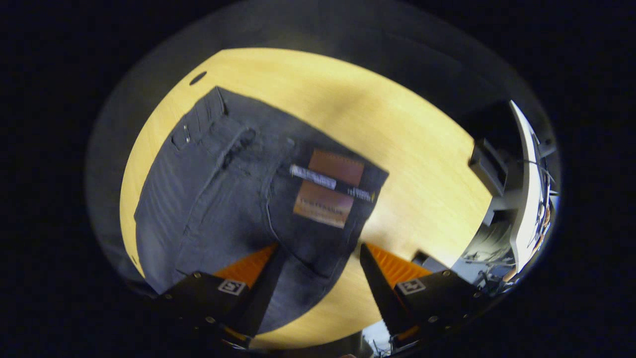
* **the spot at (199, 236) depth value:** 0.131 m
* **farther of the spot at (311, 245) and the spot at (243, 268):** the spot at (311, 245)
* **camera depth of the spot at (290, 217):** 0.137 m
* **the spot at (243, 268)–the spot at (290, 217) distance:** 0.066 m
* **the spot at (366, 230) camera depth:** 0.137 m
